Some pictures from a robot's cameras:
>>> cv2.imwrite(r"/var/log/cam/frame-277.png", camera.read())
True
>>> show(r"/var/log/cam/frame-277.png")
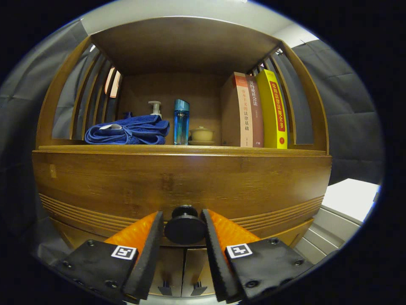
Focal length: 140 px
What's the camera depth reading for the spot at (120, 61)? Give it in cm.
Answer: By my estimate, the spot at (120, 61) is 37.8 cm from the camera.
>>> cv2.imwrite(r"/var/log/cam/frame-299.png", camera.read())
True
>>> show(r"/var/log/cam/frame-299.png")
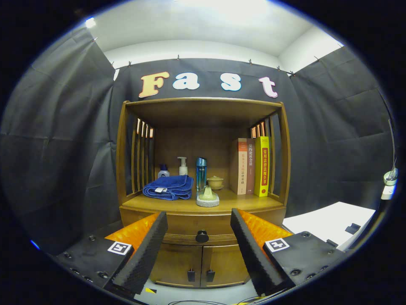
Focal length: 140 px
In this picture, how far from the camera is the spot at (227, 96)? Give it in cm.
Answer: In this image, the depth of the spot at (227, 96) is roughly 112.2 cm.
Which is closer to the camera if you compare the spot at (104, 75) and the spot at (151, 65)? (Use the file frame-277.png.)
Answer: In the depth comparison of the spot at (104, 75) and the spot at (151, 65), the closer one is the spot at (104, 75).
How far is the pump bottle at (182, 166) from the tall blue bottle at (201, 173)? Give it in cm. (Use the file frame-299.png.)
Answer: In the real scene, the pump bottle at (182, 166) and the tall blue bottle at (201, 173) are separated by 11.0 cm, point to point.
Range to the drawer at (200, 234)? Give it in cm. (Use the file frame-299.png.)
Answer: The distance from the camera to the drawer at (200, 234) is 32.6 cm.
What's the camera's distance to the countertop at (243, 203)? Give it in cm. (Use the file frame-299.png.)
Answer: The countertop at (243, 203) has a depth from the camera of 45.1 cm.
